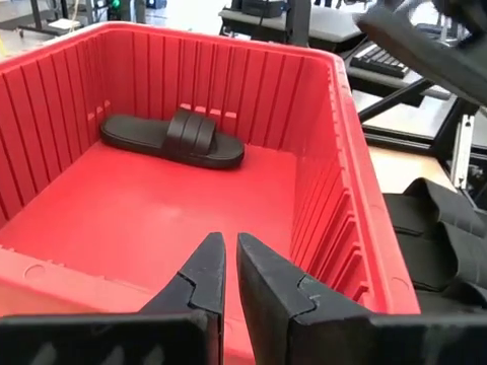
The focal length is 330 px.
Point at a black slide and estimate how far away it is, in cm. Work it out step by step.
Position in the image: (185, 141)
Edges: (108, 118), (243, 150)
Span in pixels = √((243 - 108)² + (150 - 118)²) = 139 px
Actual span ≈ 27.4 cm
Depth = focal length × actual span / span in pixels = 330 × 27.4 / 139 = 65.1 cm
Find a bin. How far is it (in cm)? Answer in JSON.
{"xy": [37, 221], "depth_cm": 45.9}
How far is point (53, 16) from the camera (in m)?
4.789
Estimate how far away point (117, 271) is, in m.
0.413
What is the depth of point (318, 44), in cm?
104.7
